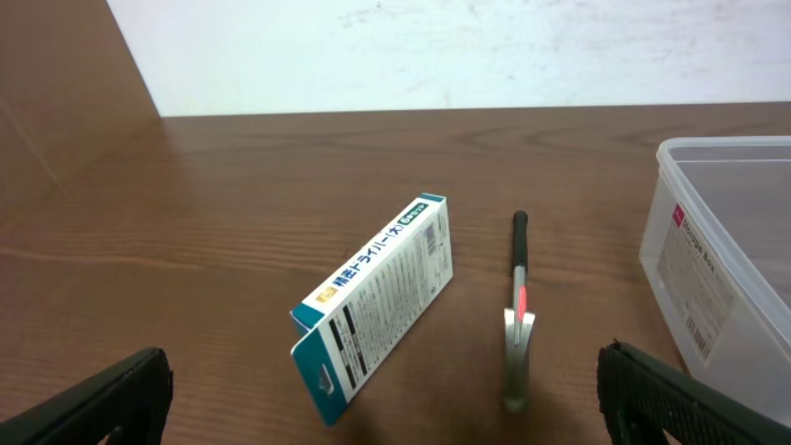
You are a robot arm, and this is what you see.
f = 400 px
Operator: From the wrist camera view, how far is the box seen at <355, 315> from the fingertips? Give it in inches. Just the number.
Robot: 5.4
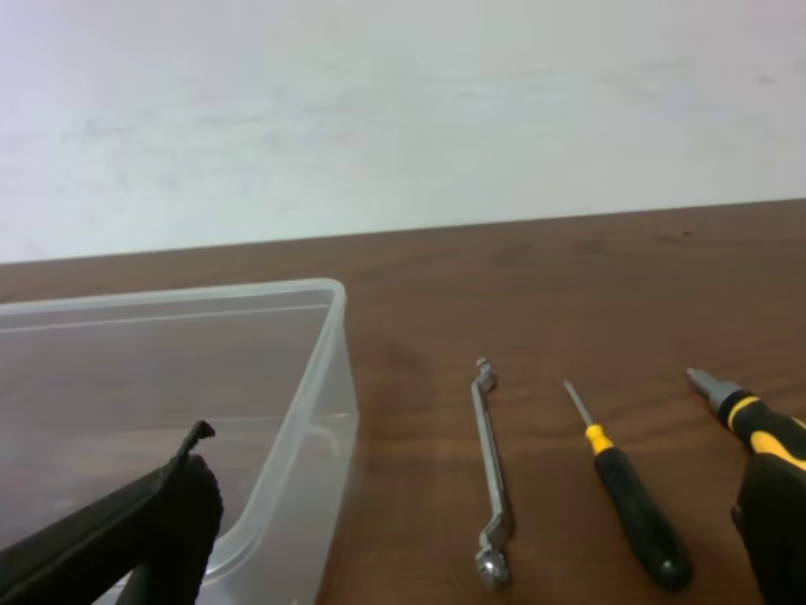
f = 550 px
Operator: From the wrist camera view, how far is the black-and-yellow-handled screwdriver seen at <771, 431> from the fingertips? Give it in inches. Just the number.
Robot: 9.8
